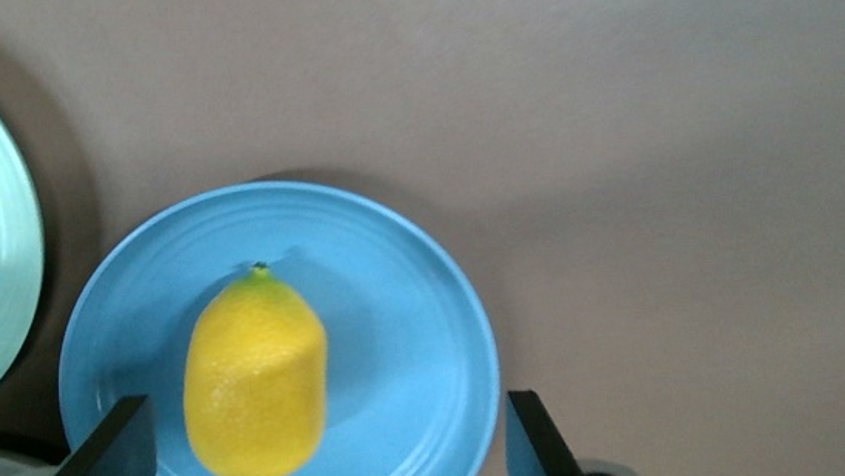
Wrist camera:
Question: left shift needed to align gripper with the lemon at pixel (255, 362)? Answer yes or no.
Answer: yes

Question: How far am I from the blue plate at pixel (414, 359), measured at the fingertips? Report lengths in inches. Number only.
Answer: 5

Question: What's the camera depth reading for the lemon at pixel (255, 362)? Report lengths in inches. Number only.
Answer: 9

